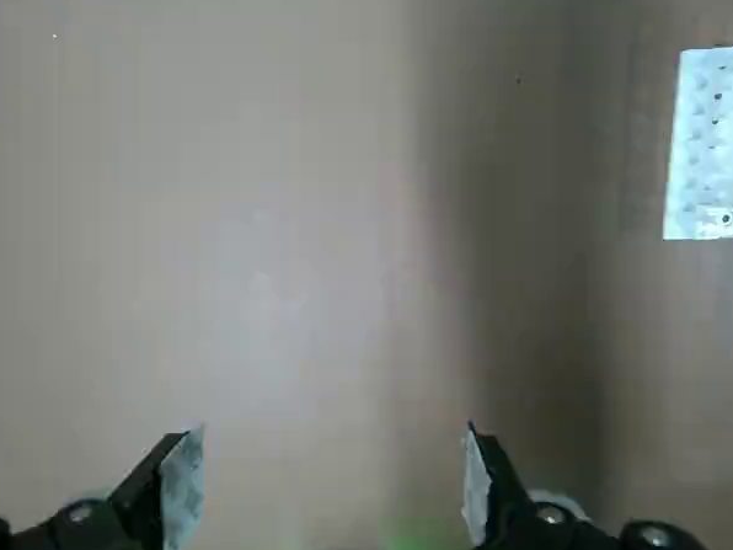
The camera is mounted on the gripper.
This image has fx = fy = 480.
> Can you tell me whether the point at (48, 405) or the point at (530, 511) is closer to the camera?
Comparing how far the point at (48, 405) and the point at (530, 511) are from the camera, the nearer is the point at (530, 511).
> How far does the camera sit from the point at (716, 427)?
The distance from the camera to the point at (716, 427) comes out to 658 mm.
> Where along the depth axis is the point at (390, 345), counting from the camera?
From the lens, the point at (390, 345) is about 629 mm away.
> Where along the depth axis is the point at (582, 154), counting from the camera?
The camera depth at the point at (582, 154) is 584 mm.
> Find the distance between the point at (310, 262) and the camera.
The photo places the point at (310, 262) at a depth of 606 mm.
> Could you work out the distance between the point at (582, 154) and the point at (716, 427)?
The direct distance between the point at (582, 154) and the point at (716, 427) works out to 429 mm.
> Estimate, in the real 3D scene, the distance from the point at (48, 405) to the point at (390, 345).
Taking depth into account, the point at (48, 405) and the point at (390, 345) are 476 mm apart.
